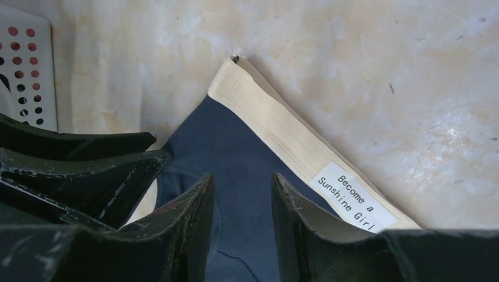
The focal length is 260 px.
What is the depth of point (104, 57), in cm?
26.7
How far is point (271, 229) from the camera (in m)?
0.24
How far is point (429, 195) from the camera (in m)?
0.18
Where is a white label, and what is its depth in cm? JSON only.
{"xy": [351, 200], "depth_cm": 19.6}
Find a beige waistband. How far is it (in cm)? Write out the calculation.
Location: (239, 89)
Edge pixels: (294, 172), (325, 141)
Apparent span = sqrt((325 - 294)^2 + (172 - 141)^2) = 44 px
Actual span: about 3.7 cm
Distance = focal length * actual span / apparent span = 260 * 3.7 / 44 = 21.9 cm
